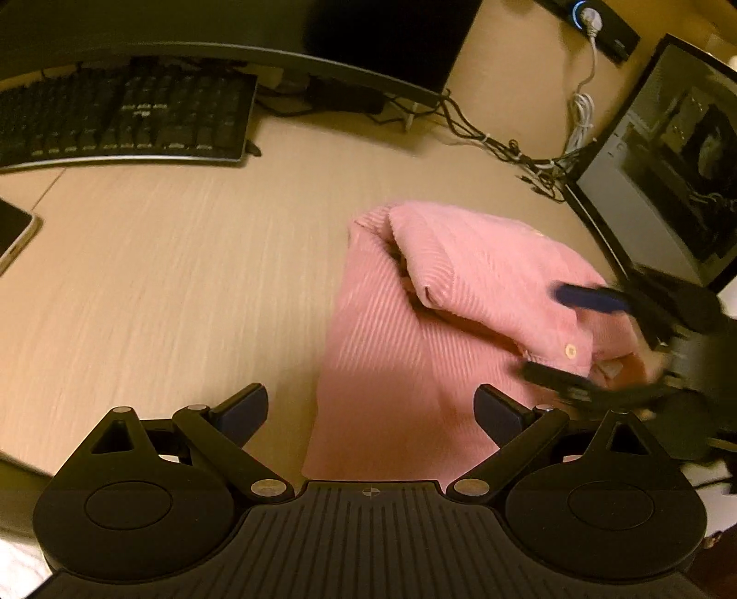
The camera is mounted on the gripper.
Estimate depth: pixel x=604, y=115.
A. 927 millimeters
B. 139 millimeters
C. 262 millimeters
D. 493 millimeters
D
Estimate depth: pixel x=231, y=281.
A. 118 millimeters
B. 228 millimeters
B
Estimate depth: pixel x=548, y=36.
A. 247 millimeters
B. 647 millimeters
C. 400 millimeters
C
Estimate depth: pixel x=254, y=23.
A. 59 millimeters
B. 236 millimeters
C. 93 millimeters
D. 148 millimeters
B
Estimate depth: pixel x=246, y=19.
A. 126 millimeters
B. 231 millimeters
B
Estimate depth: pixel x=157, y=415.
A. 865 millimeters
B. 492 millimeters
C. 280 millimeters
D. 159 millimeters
D
